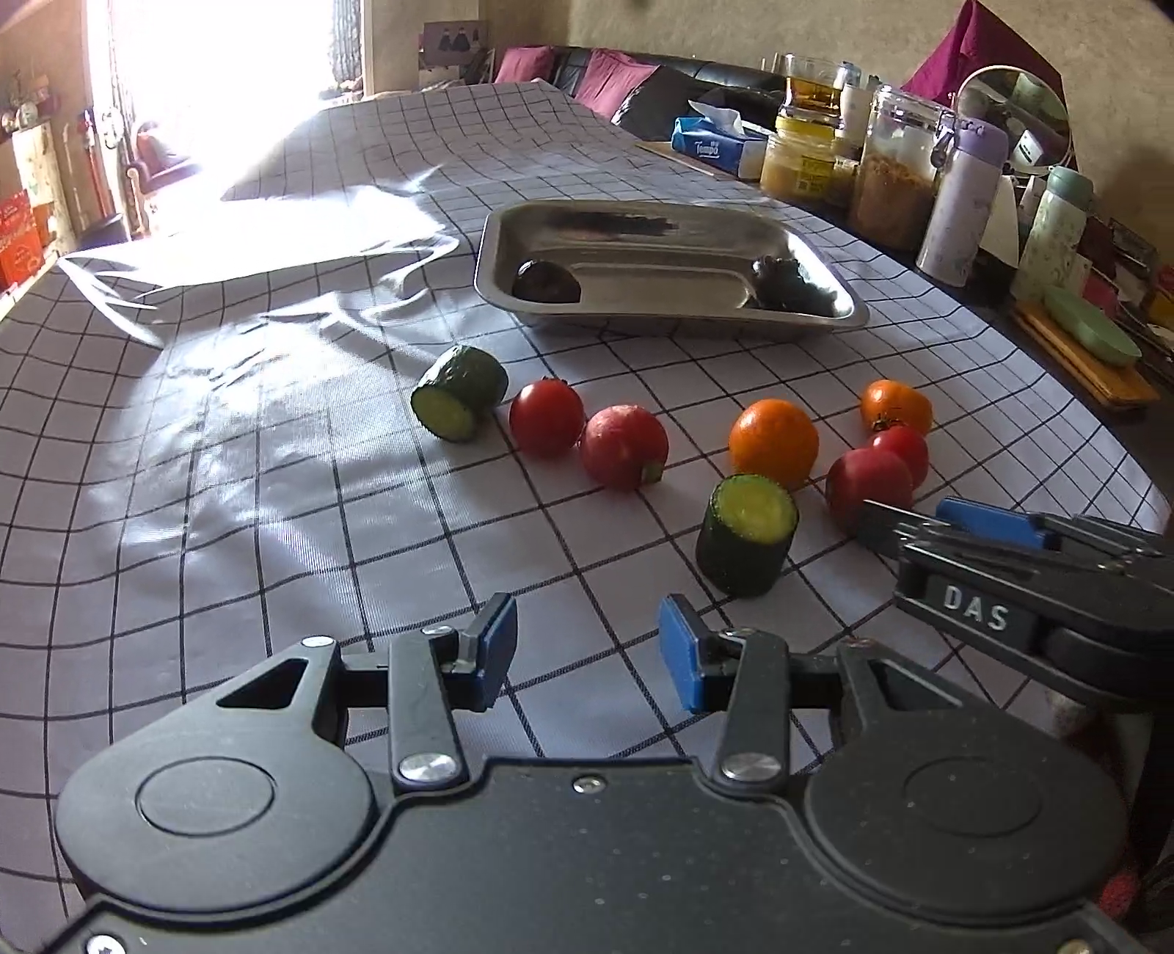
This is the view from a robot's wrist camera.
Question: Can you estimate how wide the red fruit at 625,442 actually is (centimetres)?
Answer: 3.5

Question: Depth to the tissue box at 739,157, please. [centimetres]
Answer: 60.7

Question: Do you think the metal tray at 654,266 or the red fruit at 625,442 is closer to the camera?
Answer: red fruit

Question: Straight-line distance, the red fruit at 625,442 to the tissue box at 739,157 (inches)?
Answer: 23.4

